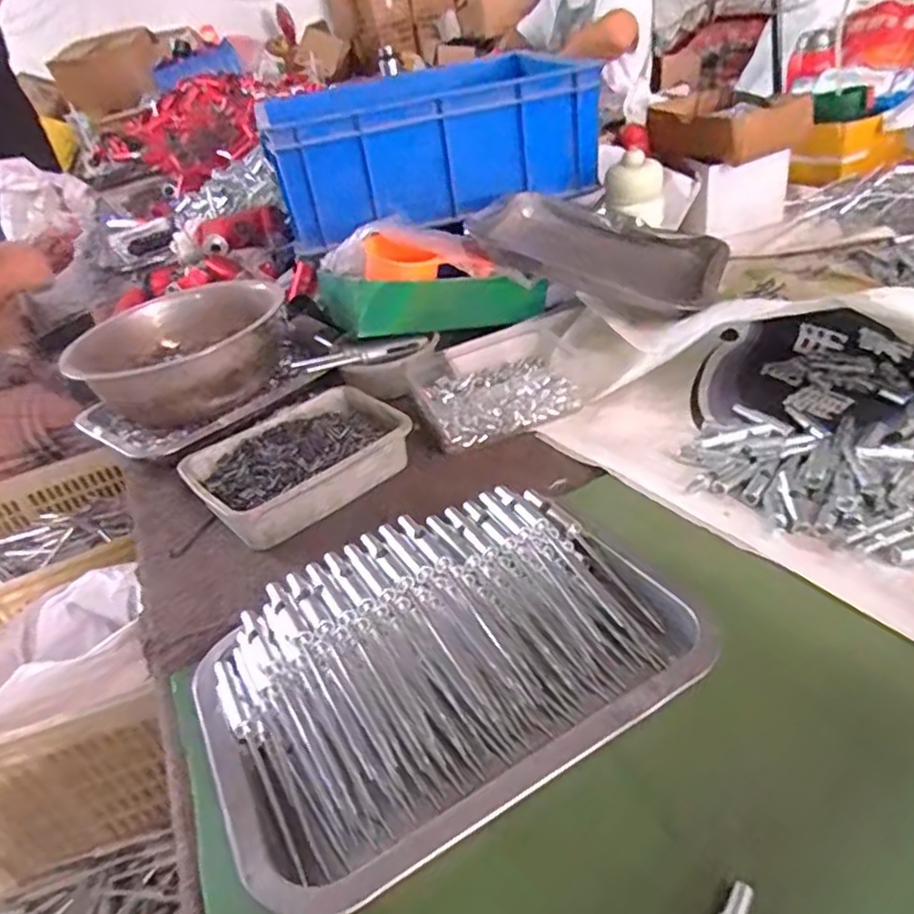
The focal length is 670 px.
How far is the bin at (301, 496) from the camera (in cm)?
59.1
